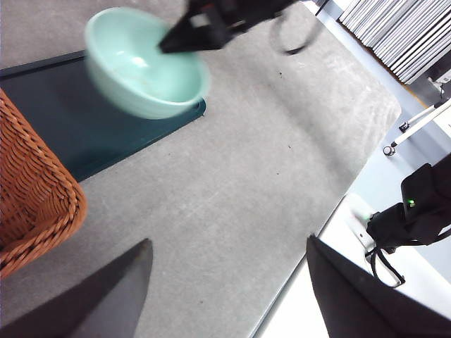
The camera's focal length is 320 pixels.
Move the jaws to point at the teal-green bowl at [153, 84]: how far each way? Answer: left: 10.1 cm, up: 2.8 cm
Along the tool's pointing axis, how far past the tip is the teal-green bowl? Answer: 32.5 cm
